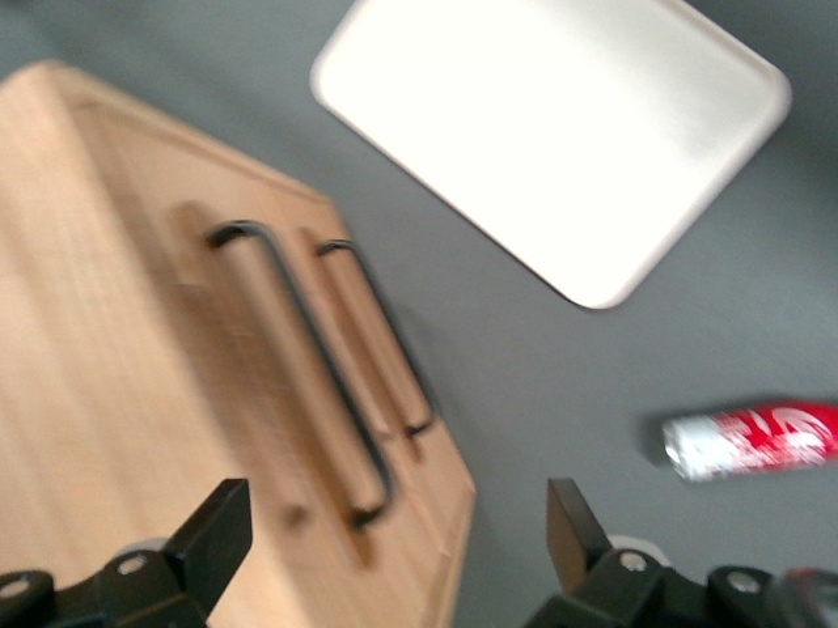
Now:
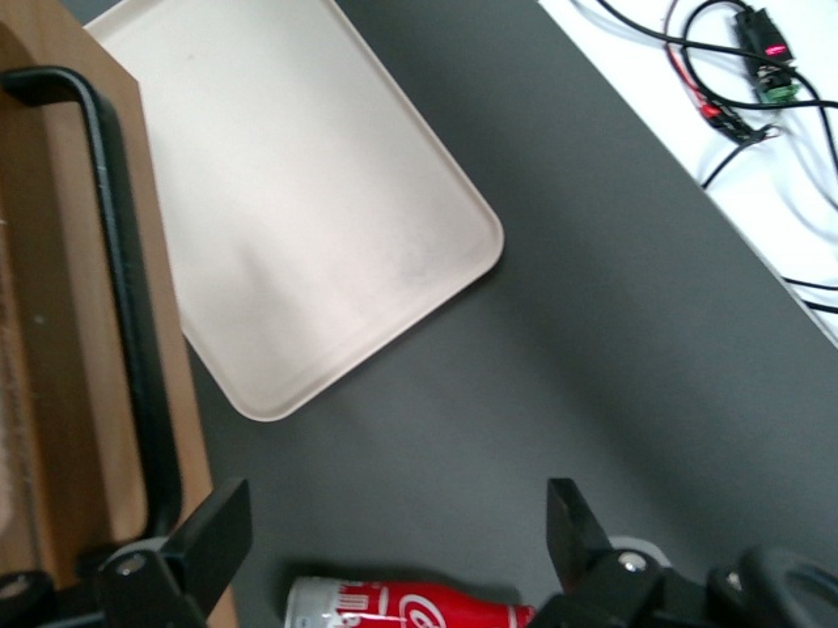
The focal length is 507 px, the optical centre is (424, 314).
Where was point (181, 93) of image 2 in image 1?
[448, 48]
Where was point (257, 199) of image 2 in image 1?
[541, 121]
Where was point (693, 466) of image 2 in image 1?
out of view
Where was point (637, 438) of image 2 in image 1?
out of view
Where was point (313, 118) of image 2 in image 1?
[572, 32]
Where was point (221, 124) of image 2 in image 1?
[491, 64]
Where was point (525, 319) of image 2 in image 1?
[822, 156]
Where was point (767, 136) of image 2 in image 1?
out of view
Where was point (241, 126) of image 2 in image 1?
[509, 60]
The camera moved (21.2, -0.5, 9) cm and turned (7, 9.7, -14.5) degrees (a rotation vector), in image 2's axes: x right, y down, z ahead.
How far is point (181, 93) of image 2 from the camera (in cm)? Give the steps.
Match in image 1: (448, 48)
Lens distortion: small
With the camera's turn undone = (448, 48) rotated by (-7, -9.7, 14.5) degrees = (419, 126)
Disparity in x = 419 − 181 = 238 px
Pixels from centre = 419 − 424 = -5 px
Depth = (focal length × move right − pixels from centre × move ahead) / disparity = (507 × 21.2 − (-5) × 9) / 238 = (10748.4 − (-45)) / 238 = 10793.4 / 238 = 45.4 cm
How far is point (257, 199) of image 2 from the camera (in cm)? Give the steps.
Match in image 1: (541, 121)
Lens distortion: small
With the camera's turn undone = (541, 121) rotated by (-7, -9.7, 14.5) degrees = (485, 216)
Disparity in x = 485 − 257 = 228 px
Pixels from centre = 485 − 424 = 61 px
Depth = (focal length × move right − pixels from centre × move ahead) / disparity = (507 × 21.2 − 61 × 9) / 228 = (10748.4 − 549) / 228 = 10199.4 / 228 = 44.7 cm
